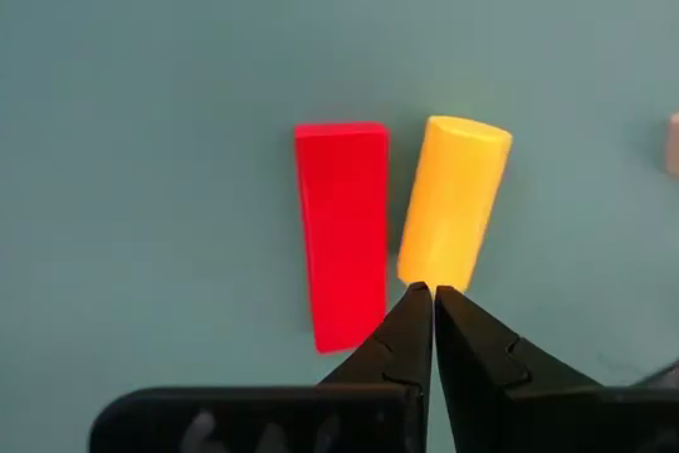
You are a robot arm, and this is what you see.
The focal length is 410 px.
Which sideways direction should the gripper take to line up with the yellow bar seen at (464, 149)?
right
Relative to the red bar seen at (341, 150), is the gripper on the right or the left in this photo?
right
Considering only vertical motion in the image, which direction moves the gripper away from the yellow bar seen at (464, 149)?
down
